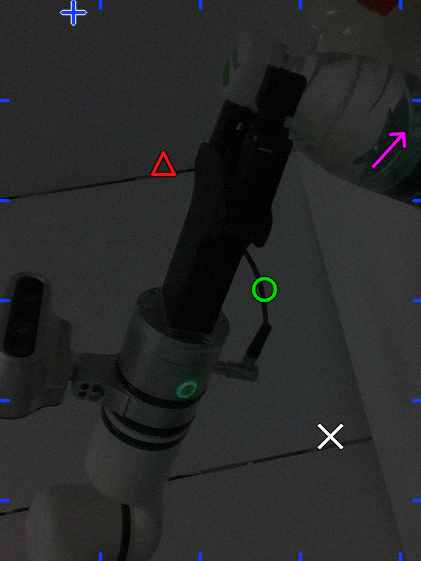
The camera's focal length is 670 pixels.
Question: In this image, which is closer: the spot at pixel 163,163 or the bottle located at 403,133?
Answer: The bottle located at 403,133.

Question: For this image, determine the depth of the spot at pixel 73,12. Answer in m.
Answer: 0.665 m.

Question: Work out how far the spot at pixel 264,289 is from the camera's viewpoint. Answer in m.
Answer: 0.896 m.

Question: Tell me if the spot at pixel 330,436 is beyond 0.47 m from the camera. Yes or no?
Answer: Yes.

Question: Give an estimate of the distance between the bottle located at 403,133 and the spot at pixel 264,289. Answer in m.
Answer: 0.552 m.

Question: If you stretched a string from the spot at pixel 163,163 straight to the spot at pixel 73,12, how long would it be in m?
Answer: 0.292 m.

